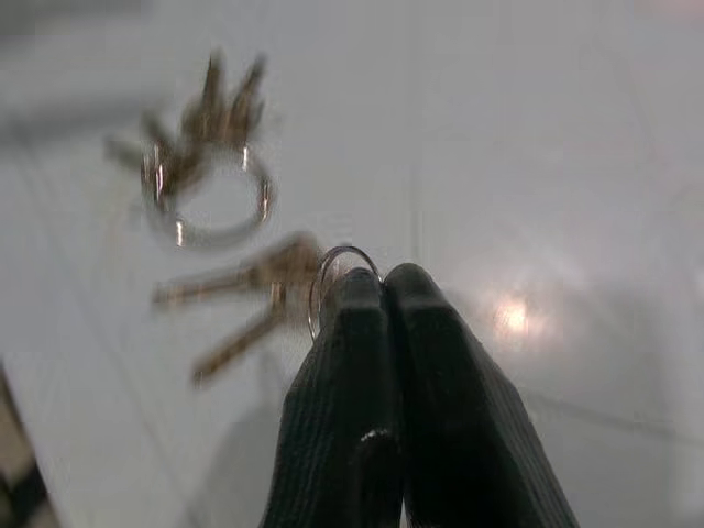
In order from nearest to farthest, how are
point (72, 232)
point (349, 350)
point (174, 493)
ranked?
point (349, 350)
point (174, 493)
point (72, 232)

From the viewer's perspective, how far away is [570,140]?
0.193 metres

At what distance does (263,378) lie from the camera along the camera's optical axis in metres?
0.129

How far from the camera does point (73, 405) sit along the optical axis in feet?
0.405

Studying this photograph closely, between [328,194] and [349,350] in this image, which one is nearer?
[349,350]

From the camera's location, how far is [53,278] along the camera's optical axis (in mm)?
138

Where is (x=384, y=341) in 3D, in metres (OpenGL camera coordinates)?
(0.005, -0.013, -0.069)

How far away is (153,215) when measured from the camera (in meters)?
0.153

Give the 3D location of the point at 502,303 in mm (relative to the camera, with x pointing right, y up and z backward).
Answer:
(49, -15, -148)

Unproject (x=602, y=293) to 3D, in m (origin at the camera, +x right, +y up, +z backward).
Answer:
(0.086, -0.012, -0.153)

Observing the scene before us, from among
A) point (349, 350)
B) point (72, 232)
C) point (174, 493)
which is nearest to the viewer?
point (349, 350)

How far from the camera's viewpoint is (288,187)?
0.539 feet

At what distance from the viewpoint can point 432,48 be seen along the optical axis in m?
0.217

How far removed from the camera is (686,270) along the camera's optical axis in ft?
0.532

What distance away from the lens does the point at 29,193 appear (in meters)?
0.153

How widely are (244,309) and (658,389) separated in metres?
0.130

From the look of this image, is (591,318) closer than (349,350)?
No

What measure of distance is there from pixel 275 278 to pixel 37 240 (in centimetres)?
7.8

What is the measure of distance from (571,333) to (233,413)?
108 millimetres

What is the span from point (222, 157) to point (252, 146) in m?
0.012

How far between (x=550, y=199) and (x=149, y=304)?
150 millimetres

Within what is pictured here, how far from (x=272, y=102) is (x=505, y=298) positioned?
0.121m

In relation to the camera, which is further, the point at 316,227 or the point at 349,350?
the point at 316,227
